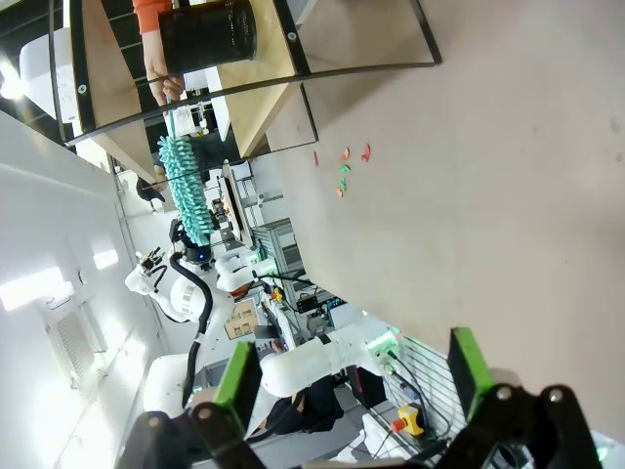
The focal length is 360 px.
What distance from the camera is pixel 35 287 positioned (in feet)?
7.64

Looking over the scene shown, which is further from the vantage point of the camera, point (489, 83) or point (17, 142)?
point (17, 142)

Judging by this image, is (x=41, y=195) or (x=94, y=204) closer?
(x=41, y=195)

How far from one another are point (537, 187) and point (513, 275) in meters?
0.10

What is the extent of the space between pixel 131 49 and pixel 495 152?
262.90 inches

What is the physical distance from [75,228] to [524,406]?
4474 millimetres

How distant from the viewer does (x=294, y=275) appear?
2.50 meters

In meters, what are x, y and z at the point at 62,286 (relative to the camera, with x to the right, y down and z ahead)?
(-2.329, 0.402, 2.855)

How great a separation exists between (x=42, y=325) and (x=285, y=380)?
2.52 metres

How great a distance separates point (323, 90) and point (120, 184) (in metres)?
6.18

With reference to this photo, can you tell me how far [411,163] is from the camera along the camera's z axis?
0.43m

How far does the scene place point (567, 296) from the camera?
24.9 centimetres

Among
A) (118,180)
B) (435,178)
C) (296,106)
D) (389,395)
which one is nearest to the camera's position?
(435,178)

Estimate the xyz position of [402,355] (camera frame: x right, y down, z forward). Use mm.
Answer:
(267, 304, 925)

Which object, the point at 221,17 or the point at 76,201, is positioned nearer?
the point at 221,17

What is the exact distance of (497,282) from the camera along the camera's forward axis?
1.113 feet

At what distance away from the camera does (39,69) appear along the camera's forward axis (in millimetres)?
233

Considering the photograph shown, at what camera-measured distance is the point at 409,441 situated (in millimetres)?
911

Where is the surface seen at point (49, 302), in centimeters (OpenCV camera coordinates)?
(-221.5, 49.7, 249.4)

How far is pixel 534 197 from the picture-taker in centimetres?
26.3

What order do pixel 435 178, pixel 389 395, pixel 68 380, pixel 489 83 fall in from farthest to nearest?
pixel 68 380
pixel 389 395
pixel 435 178
pixel 489 83

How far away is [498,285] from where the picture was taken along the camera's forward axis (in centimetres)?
33.9

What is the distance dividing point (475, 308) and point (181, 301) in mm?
770
